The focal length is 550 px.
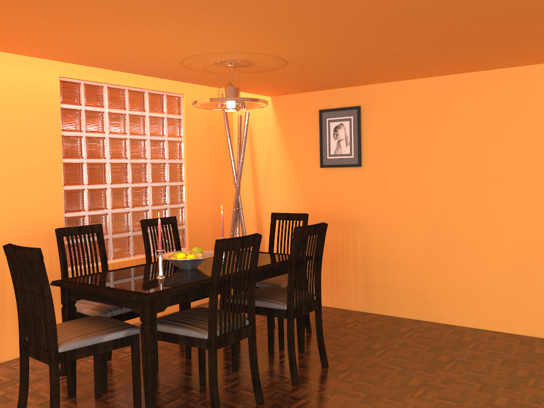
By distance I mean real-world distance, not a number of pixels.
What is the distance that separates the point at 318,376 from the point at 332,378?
0.07 meters

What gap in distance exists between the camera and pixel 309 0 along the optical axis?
2020 mm

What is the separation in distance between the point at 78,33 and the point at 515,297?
2979mm

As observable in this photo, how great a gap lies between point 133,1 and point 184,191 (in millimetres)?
2492

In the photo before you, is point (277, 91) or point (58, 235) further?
point (277, 91)

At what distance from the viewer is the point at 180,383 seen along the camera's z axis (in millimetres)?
2853

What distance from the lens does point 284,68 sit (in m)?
3.34

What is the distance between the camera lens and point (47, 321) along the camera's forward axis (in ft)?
7.21

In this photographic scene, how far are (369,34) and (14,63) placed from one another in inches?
83.4

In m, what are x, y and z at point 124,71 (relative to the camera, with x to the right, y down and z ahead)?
(-0.90, -0.81, 3.36)

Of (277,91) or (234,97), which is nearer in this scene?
(234,97)

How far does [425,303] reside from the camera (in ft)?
12.7

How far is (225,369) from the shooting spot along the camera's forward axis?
3.04 meters

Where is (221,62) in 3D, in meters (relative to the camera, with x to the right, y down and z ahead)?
(-0.29, -0.81, 3.12)

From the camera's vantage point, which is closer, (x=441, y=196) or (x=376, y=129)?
(x=441, y=196)

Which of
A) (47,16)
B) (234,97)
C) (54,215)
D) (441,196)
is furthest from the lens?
(441,196)

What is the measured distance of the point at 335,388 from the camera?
2.72 meters

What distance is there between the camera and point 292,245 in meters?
2.77

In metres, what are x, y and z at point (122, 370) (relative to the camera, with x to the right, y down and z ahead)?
(-0.82, 0.92, 3.07)

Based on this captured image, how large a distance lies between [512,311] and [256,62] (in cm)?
227

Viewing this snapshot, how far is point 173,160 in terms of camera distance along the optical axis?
170 inches

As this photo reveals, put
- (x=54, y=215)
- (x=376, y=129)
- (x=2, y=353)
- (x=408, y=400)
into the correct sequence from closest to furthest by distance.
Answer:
(x=408, y=400), (x=2, y=353), (x=54, y=215), (x=376, y=129)

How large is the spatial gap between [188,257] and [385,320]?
175 centimetres
